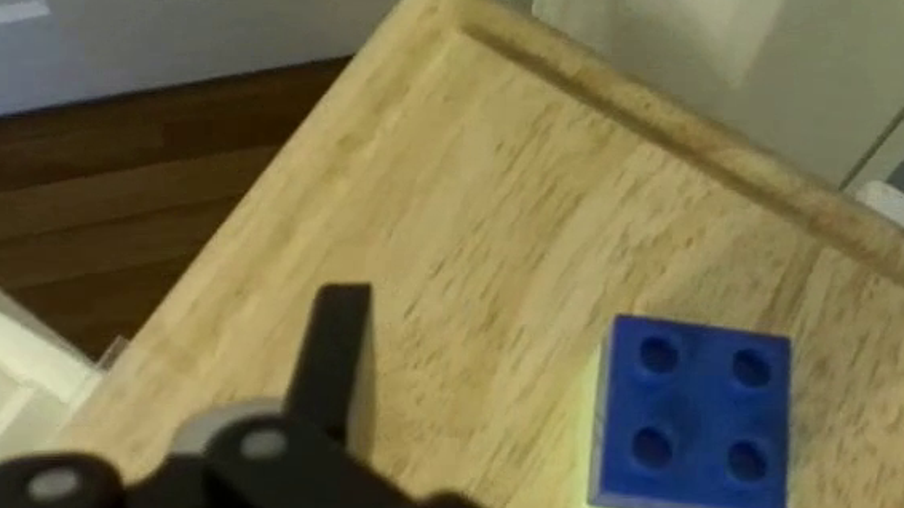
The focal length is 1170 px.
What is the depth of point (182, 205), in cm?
111.8
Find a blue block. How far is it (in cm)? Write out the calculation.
Location: (692, 381)
Edges: (597, 412), (788, 435)
Span in the image = sqrt((788 - 597)^2 + (435 - 412)^2) = 192 px
Physical span: about 3.1 cm
Distance from the camera = focal length * physical span / span in the image = 1170 * 3.1 / 192 = 18.9 cm
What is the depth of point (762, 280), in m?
0.241
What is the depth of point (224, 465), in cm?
11.2
